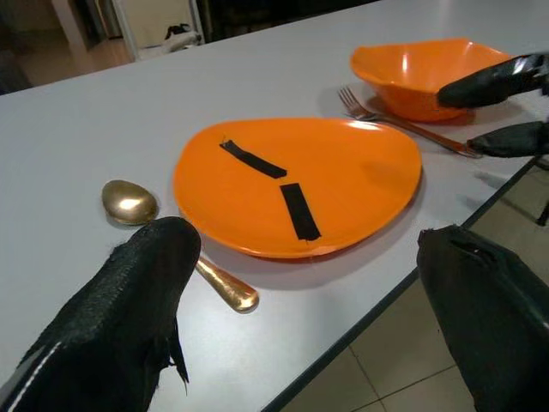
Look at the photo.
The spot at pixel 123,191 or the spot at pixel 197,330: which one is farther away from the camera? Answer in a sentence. The spot at pixel 123,191 is farther.
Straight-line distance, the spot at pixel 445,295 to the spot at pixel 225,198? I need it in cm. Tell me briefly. Approximately 23.5 cm.
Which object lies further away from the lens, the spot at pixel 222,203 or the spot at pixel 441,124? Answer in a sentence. The spot at pixel 441,124 is further away.
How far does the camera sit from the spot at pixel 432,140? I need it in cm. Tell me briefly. About 36.6 cm.
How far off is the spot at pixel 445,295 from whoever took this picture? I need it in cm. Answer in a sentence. I'd estimate 8.6 cm.
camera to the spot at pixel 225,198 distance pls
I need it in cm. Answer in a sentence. I'd say 30.2 cm.
